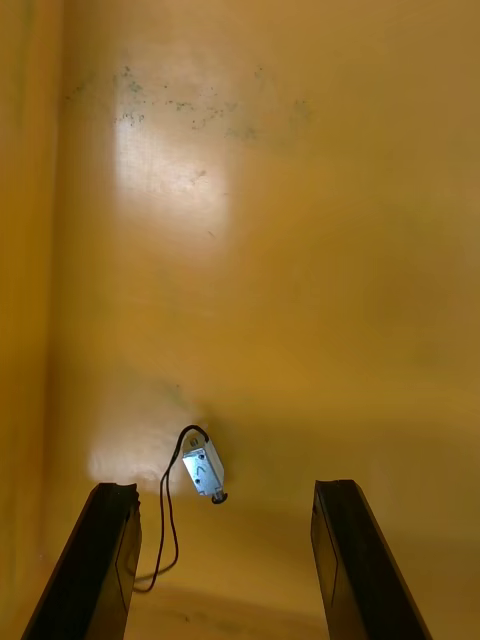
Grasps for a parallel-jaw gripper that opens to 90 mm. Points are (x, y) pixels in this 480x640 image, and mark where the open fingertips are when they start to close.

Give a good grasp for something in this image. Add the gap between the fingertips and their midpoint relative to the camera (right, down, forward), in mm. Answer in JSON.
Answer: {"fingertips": [[170, 475], [244, 448]], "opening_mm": 34, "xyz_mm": [-10, 62, 160]}

